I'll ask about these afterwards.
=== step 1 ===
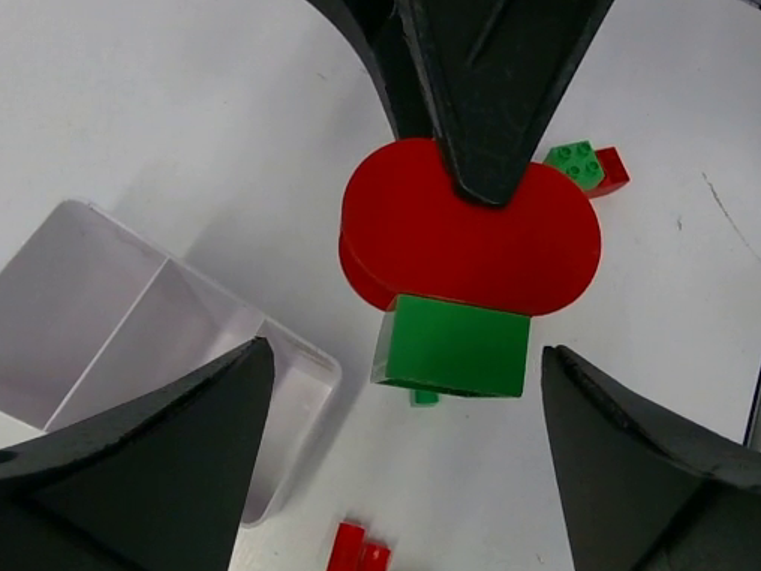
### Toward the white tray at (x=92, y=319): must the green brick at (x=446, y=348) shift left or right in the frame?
left

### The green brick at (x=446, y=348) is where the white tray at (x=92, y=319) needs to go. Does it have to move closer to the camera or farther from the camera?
closer

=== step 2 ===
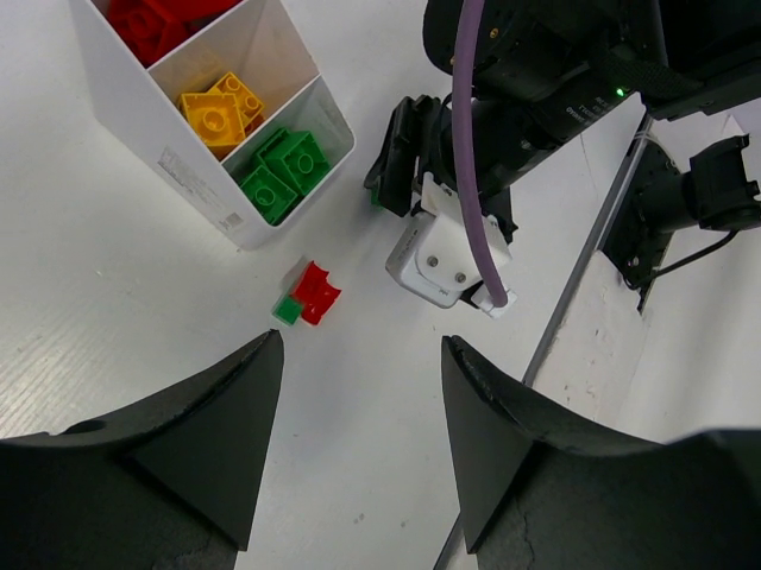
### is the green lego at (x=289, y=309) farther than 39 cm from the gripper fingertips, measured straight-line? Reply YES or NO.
NO

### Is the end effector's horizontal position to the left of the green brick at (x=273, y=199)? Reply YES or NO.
NO

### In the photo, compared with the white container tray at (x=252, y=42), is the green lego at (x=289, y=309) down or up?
down

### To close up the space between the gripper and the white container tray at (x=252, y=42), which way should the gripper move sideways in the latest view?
left

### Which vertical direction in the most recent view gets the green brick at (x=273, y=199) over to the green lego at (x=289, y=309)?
down

